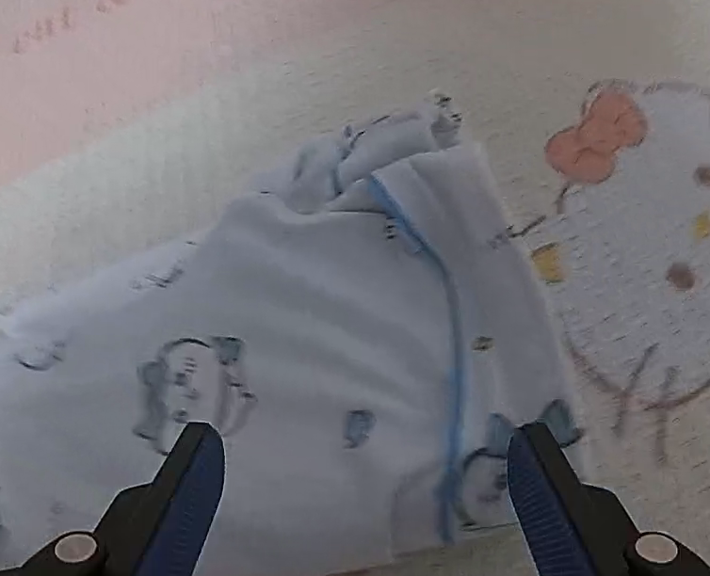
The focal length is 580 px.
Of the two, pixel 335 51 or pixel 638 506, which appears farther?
pixel 335 51

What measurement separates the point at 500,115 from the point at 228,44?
163 mm

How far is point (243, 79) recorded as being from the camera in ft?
0.946

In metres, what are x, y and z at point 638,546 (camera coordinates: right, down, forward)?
(0.041, 0.038, 0.071)

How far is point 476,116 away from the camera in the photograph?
0.801 ft

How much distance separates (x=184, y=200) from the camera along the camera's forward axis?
0.829 ft

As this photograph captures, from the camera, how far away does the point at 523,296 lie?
0.155 metres

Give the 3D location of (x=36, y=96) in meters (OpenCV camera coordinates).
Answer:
(-0.206, -0.122, 0.319)

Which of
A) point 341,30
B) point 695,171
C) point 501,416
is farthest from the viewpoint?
point 341,30

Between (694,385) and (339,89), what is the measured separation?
203mm

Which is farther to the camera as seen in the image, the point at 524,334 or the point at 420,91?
the point at 420,91

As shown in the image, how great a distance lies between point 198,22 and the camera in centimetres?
32.1

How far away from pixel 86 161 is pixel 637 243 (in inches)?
10.58

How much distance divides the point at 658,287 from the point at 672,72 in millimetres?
121

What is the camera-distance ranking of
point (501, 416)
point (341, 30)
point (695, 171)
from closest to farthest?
1. point (501, 416)
2. point (695, 171)
3. point (341, 30)

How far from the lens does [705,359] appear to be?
6.97 inches

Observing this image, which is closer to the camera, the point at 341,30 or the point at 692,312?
the point at 692,312

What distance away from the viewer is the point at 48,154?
29.3cm

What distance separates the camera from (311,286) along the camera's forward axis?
16.5cm

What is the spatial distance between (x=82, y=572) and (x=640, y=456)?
167 mm

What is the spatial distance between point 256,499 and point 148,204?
157mm

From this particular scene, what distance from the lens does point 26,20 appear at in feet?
1.118

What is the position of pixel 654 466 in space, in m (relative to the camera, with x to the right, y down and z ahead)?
(0.097, 0.059, 0.166)
